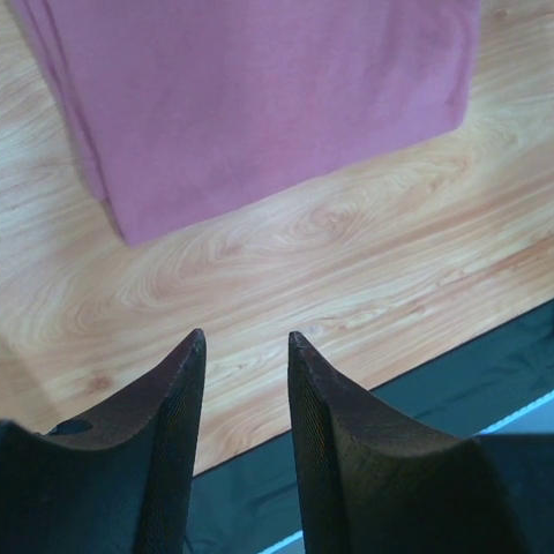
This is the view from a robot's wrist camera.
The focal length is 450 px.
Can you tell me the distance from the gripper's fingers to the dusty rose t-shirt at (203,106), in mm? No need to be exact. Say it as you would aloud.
One hundred sixty-nine millimetres
